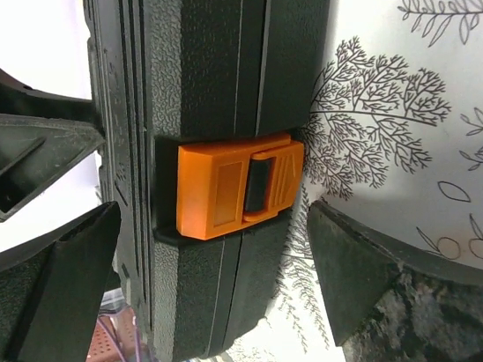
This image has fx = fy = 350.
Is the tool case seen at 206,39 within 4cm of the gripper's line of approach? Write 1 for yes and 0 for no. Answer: 0
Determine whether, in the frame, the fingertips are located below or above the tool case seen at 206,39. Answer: below
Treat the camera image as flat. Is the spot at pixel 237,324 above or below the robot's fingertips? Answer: below
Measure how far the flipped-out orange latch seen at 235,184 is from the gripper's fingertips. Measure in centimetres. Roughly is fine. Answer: 3cm
